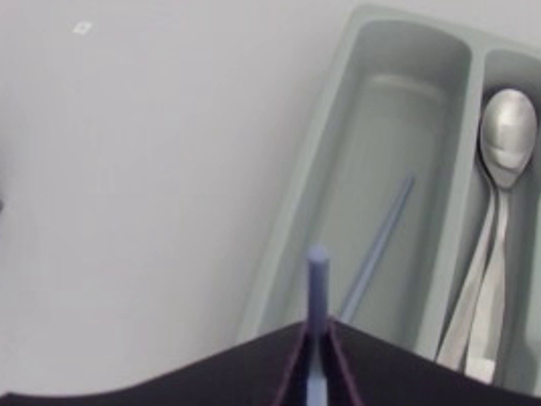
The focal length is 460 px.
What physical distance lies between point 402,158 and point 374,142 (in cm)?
2.2

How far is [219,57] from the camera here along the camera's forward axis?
0.359 meters

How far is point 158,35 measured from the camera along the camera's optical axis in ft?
1.252

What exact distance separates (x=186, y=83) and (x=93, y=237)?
0.454ft

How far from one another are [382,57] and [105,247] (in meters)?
0.231

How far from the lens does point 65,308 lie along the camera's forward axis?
0.913ft

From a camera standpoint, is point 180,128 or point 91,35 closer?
point 180,128

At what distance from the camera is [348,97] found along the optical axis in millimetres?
296

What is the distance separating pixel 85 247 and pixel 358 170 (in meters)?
0.191

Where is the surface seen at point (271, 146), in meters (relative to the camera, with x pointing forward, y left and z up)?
(0.314, 0.000, 0.039)

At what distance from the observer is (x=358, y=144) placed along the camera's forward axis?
11.94 inches

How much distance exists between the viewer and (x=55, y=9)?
1.409ft

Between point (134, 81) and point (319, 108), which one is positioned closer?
point (319, 108)

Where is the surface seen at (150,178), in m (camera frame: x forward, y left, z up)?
(0.314, 0.084, 0.017)

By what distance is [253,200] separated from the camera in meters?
0.297

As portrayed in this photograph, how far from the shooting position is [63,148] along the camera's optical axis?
33.8 cm

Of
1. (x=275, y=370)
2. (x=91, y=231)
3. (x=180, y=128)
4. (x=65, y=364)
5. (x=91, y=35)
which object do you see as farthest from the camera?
(x=91, y=35)

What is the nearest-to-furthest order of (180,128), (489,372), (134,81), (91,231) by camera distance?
(489,372)
(91,231)
(180,128)
(134,81)

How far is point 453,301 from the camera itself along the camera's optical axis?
24.9cm

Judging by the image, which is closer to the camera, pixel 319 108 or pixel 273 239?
pixel 273 239

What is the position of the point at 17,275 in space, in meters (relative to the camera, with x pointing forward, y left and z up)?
(0.293, 0.184, -0.051)

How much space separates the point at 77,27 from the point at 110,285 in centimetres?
27.4

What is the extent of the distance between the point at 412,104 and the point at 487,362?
185 millimetres
